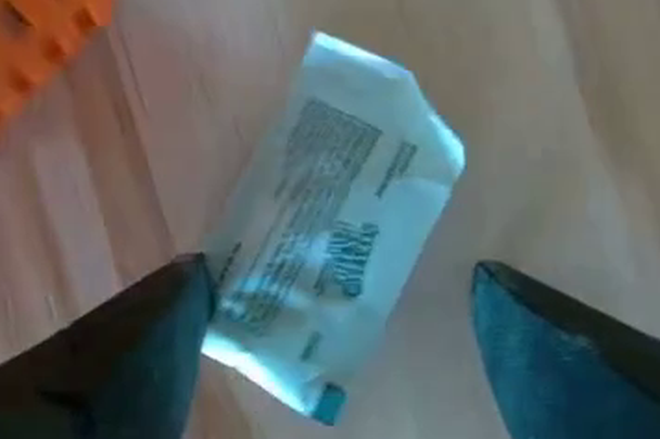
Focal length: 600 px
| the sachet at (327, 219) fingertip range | 1.9 cm |
